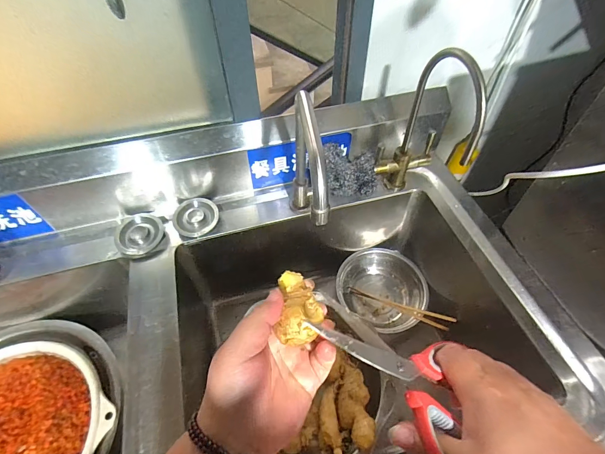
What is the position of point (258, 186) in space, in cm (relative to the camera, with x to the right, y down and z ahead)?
(-8.8, -8.1, 65.1)

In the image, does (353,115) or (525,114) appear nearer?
(353,115)

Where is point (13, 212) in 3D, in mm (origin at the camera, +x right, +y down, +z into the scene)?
(-486, -25, 551)

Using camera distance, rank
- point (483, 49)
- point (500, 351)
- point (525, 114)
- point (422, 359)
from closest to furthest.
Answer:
point (422, 359) → point (500, 351) → point (483, 49) → point (525, 114)

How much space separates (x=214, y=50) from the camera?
52.1cm

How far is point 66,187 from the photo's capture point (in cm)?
55.6

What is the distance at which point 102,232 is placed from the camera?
24.13 inches

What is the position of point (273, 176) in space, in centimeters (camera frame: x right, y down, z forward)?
(-5.7, -9.9, 64.4)

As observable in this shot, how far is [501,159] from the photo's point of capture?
982 mm

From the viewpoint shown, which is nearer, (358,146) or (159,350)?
(159,350)

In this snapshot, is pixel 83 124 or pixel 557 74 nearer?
pixel 83 124

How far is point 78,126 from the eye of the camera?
60.0 cm

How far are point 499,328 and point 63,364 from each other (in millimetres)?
774

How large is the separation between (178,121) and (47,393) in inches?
21.18

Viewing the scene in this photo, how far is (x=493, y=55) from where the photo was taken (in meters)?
0.65

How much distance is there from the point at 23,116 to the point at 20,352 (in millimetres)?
434

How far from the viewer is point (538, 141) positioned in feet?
2.89

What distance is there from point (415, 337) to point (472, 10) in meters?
0.64

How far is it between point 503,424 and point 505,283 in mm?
396

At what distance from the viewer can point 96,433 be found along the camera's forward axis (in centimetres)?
52.8

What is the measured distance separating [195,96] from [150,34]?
113 mm

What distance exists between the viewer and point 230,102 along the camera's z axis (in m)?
0.59

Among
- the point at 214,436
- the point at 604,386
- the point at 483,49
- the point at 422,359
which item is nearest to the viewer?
the point at 214,436
